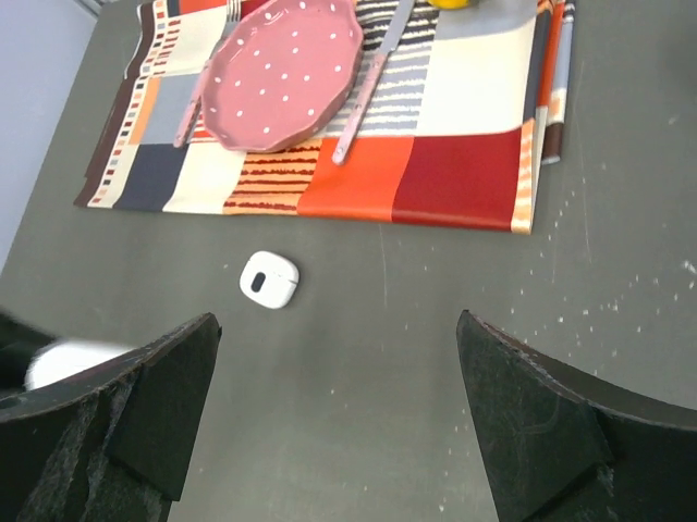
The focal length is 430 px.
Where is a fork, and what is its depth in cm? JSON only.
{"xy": [190, 114], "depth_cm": 50.2}
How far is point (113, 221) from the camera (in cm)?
51.9
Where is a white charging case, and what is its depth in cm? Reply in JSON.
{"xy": [269, 276], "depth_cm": 36.6}
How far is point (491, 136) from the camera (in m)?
0.333
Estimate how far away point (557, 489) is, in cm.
8.1
